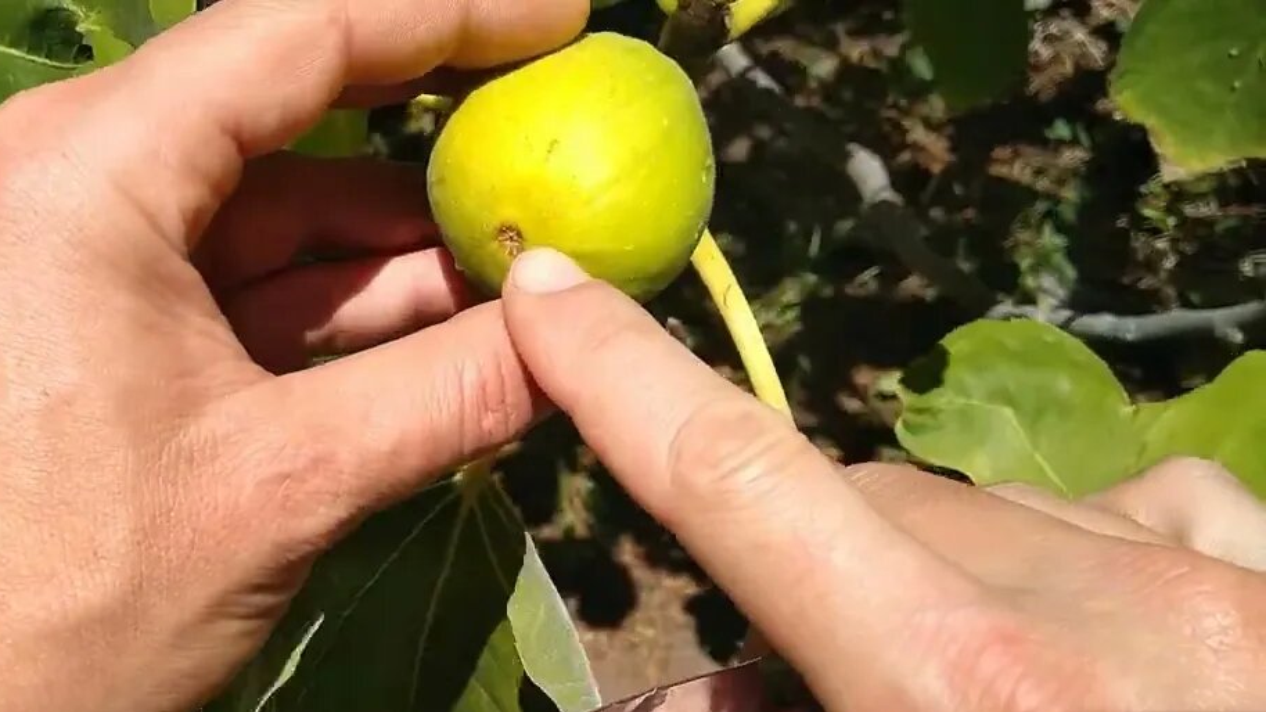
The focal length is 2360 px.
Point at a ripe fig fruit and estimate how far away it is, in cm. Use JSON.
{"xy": [579, 168], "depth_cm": 36.5}
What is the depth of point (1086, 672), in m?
0.31
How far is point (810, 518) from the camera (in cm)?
32.5
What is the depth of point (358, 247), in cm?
47.0
